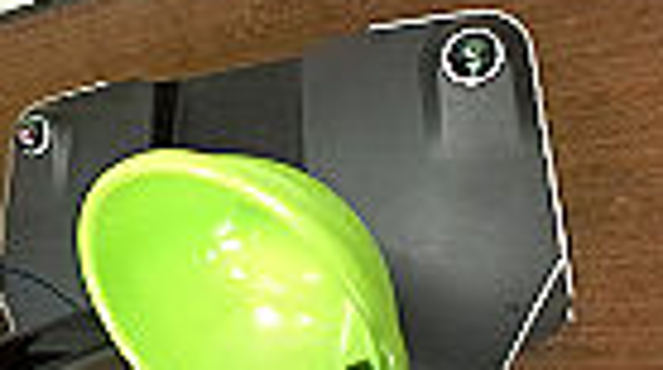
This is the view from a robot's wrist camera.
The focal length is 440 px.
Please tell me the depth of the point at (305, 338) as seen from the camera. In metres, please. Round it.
approximately 0.17m
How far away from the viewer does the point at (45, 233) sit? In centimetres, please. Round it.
approximately 54cm
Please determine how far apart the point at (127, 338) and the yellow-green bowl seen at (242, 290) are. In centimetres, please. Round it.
approximately 4cm
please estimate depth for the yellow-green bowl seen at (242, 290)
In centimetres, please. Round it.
approximately 17cm
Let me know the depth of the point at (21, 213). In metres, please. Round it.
approximately 0.55m
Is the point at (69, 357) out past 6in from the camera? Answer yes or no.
yes
